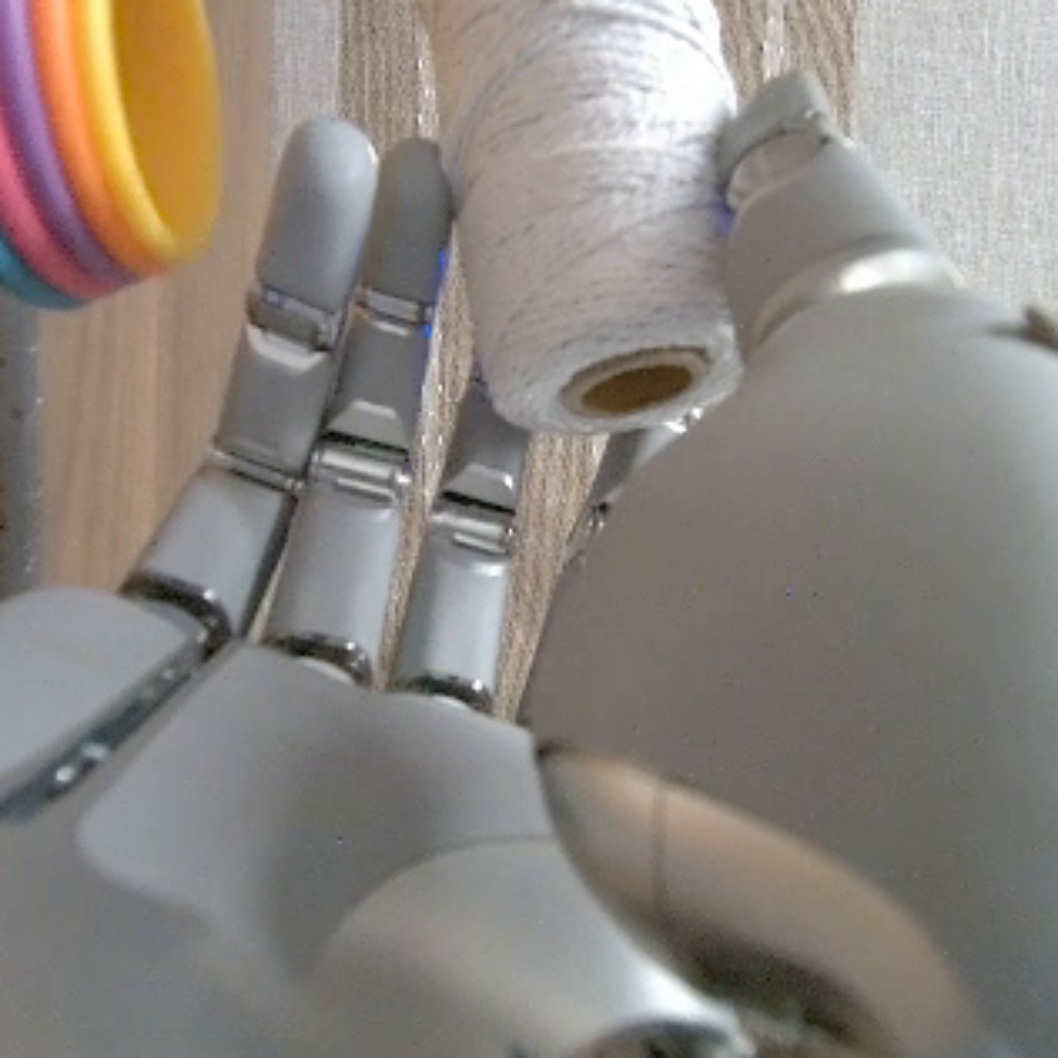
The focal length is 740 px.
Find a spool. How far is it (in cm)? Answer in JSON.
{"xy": [574, 122], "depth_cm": 10.7}
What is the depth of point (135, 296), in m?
0.255
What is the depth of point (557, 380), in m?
0.110
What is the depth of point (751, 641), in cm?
6.0
